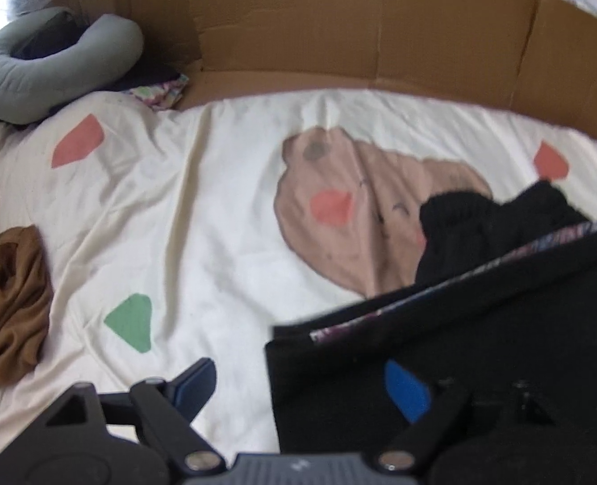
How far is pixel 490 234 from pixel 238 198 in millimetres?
199

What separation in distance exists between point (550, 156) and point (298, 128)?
0.30 m

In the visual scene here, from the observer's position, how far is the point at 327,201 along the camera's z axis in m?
0.27

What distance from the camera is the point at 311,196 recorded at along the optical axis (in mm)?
275

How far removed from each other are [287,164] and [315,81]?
0.23 metres

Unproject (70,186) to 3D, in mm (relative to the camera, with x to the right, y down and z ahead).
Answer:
(-233, -67, 286)

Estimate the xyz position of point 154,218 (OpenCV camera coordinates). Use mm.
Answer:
(-125, -24, 274)

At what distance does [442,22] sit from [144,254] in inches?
17.87

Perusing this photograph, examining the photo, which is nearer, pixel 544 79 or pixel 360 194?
pixel 360 194

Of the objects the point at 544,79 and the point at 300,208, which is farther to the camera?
the point at 544,79

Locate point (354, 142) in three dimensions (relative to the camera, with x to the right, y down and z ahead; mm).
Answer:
(54, -98, 314)

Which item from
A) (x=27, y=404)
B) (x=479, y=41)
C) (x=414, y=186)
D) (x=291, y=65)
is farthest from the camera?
(x=291, y=65)

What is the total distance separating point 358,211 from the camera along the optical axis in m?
0.25

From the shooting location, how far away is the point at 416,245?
240mm

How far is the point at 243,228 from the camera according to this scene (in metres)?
0.26

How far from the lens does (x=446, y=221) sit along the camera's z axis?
21.5 centimetres

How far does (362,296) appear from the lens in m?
0.22

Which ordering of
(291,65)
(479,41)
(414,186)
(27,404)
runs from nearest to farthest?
(27,404) < (414,186) < (479,41) < (291,65)

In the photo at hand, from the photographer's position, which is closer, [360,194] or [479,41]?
[360,194]

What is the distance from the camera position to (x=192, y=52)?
51.0 centimetres

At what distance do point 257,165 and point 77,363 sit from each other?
0.747 feet

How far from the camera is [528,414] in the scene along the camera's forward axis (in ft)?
0.24

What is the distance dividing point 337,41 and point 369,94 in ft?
0.47
